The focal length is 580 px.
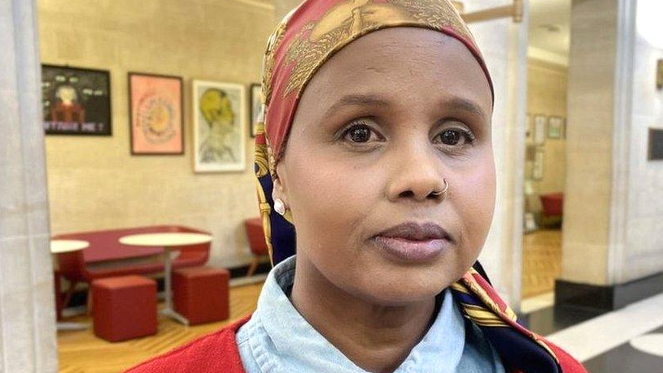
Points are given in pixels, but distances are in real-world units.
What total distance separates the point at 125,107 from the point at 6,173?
4.86 meters

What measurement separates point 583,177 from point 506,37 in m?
2.21

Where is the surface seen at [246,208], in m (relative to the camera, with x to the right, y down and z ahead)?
(-1.21, 0.32, 8.27)

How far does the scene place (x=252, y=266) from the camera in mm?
7970

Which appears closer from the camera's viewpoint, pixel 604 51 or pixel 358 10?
pixel 358 10

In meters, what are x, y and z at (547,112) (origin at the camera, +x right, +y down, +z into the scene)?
(5.49, -1.88, 14.51)

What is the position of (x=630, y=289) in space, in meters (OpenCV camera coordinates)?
(2.99, 1.02, 5.68)

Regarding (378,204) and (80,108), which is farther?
(80,108)

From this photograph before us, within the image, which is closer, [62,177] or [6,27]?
[6,27]

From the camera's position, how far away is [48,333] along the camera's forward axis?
2512 millimetres

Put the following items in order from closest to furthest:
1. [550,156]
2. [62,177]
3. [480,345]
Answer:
1. [480,345]
2. [62,177]
3. [550,156]

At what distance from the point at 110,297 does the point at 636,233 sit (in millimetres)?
5141

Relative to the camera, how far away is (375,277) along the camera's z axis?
2.15ft

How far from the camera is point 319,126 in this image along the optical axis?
2.27 feet

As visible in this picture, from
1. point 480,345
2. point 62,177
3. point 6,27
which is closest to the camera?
point 480,345

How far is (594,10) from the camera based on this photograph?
5564 mm

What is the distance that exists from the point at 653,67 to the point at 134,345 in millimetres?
5787

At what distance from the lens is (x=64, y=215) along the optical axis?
6.53 metres

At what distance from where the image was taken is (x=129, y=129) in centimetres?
700

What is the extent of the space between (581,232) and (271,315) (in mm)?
5584

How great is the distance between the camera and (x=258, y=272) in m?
8.33

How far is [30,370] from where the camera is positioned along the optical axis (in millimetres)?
2480

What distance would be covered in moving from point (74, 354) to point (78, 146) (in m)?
2.62
